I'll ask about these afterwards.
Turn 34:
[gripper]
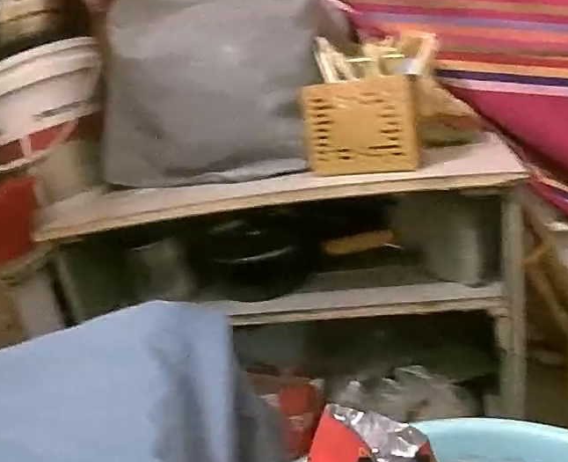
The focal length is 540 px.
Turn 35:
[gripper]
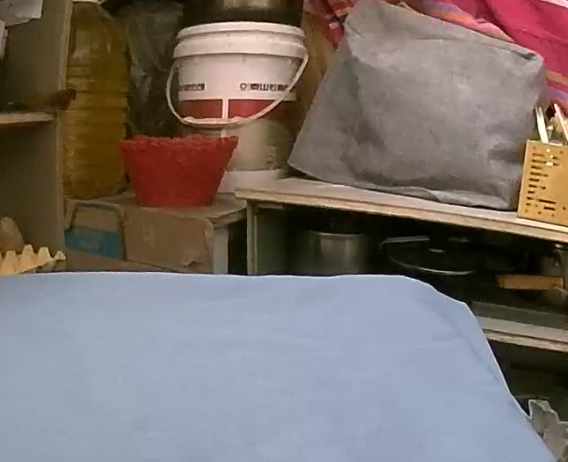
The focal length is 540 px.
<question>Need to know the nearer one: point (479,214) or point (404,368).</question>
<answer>Point (404,368) is nearer.</answer>
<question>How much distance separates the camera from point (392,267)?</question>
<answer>About 98.0 centimetres.</answer>
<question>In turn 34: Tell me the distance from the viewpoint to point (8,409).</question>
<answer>Around 42.5 centimetres.</answer>
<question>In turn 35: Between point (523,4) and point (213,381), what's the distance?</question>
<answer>I get 106.9 centimetres.</answer>
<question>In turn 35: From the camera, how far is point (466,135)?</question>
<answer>Roughly 88.0 centimetres from the viewpoint.</answer>
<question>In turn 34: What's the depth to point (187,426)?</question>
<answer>About 37.5 centimetres.</answer>
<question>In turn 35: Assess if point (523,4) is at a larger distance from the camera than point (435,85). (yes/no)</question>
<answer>Yes.</answer>
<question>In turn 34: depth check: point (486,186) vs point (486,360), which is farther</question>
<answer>Point (486,360) is the more distant one.</answer>
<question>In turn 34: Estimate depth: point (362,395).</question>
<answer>The depth is 89.4 centimetres.</answer>
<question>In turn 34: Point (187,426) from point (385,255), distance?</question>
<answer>They're about 59.5 centimetres apart.</answer>
